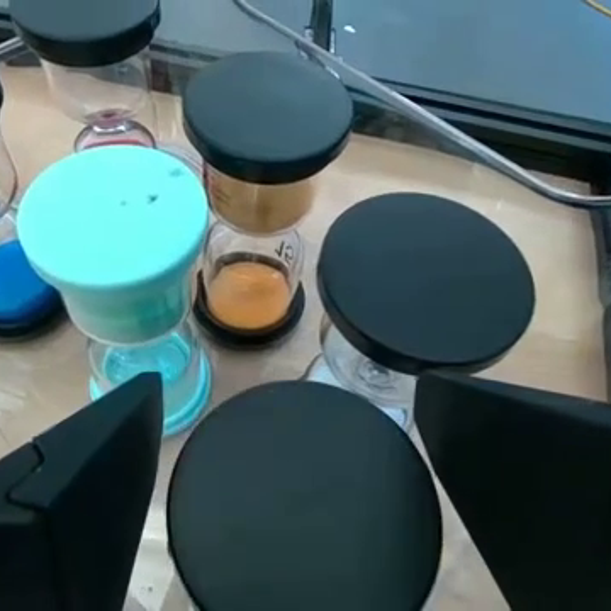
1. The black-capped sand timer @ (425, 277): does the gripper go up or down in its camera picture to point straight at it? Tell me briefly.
Up, in the image.
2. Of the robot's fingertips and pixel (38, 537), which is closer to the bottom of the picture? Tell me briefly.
Pixel (38, 537) is nearer the bottom of the picture than the robot's fingertips.
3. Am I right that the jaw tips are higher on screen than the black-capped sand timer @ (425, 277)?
No.
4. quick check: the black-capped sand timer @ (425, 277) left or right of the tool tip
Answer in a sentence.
That's right.
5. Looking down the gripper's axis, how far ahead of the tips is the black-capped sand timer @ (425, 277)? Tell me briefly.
0.016 meters forward.
